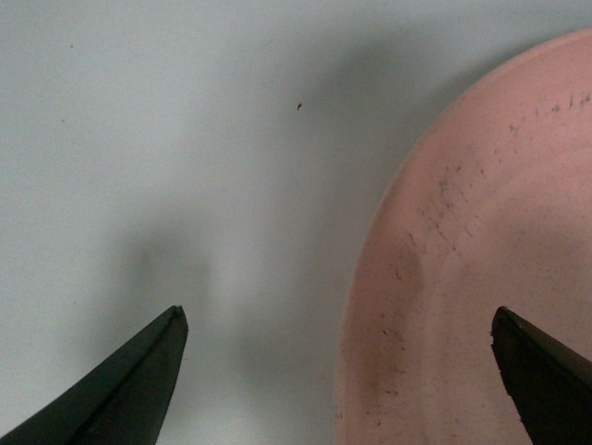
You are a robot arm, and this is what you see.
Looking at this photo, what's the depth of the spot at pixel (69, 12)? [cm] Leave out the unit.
14
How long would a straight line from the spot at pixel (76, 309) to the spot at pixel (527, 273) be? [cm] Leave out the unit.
15
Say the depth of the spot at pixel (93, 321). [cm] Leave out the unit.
12
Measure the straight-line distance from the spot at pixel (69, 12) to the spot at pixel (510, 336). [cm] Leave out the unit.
18
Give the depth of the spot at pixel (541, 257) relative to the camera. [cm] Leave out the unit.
13
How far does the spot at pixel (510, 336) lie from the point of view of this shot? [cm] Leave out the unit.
9
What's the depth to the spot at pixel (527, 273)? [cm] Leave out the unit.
12
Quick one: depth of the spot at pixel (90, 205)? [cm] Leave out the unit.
13
